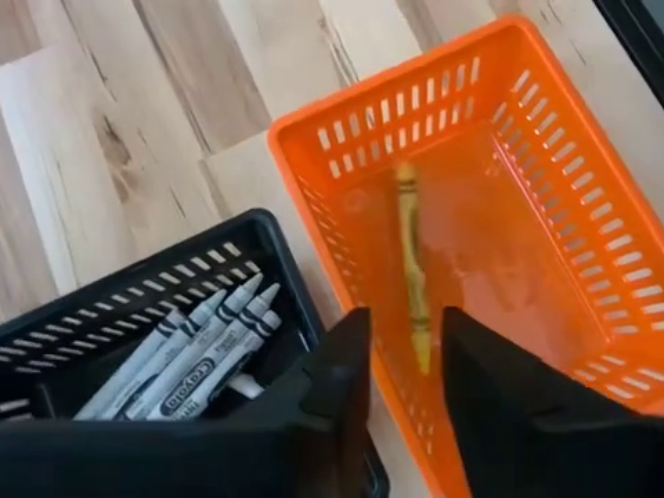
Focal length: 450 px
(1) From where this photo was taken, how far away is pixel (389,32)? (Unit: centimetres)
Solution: 23.5 cm
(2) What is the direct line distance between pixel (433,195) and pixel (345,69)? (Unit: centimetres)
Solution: 8.2 cm
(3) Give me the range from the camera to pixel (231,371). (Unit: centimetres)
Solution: 19.9 cm
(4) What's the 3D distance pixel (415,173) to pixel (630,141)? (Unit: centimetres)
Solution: 10.7 cm
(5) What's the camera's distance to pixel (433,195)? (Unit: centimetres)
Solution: 21.3 cm
